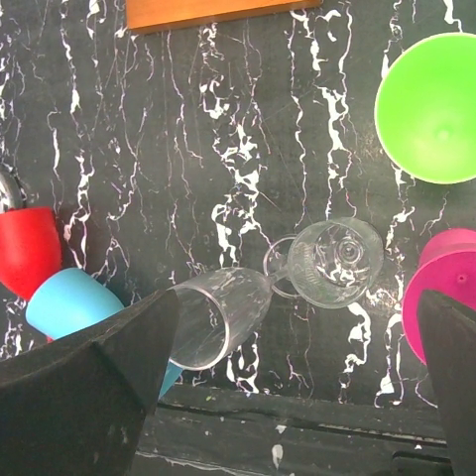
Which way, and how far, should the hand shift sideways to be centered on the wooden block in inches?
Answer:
left by 5.9 inches
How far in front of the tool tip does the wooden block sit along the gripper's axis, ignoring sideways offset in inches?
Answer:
15.4 inches
